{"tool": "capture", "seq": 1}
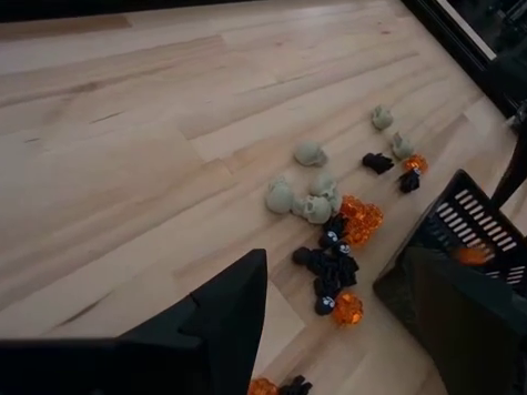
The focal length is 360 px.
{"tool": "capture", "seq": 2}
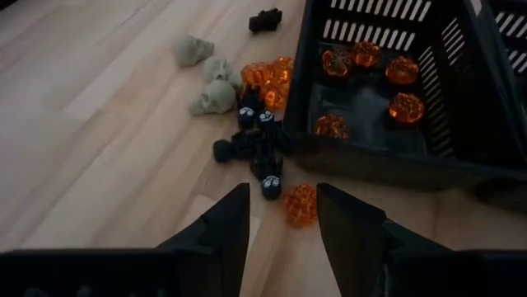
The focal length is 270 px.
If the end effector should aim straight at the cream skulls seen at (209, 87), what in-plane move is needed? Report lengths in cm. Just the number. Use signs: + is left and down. [4.9, -3.4]
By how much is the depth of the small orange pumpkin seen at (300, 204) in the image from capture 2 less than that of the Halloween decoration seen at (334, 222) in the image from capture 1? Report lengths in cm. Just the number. 14.2
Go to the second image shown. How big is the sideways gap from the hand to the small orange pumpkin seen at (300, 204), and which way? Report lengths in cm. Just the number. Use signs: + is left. -1.0
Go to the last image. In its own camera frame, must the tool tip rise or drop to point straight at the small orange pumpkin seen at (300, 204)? down
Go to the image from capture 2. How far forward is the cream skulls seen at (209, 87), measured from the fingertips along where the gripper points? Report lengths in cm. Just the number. 9.0
